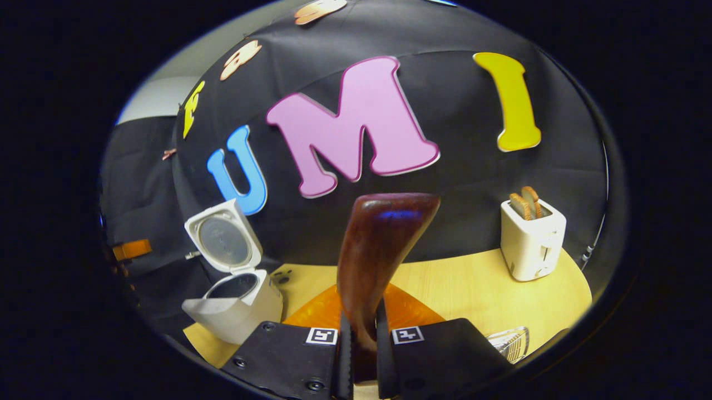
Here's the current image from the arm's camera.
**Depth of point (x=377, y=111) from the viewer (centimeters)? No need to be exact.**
32 cm.

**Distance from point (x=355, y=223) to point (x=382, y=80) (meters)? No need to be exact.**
0.37 m.

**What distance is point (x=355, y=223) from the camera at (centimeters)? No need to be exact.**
7 cm.

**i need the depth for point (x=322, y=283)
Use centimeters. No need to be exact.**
57 cm.

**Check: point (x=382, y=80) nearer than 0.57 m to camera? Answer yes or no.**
Yes.

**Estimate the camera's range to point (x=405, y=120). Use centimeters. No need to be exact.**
32 cm.

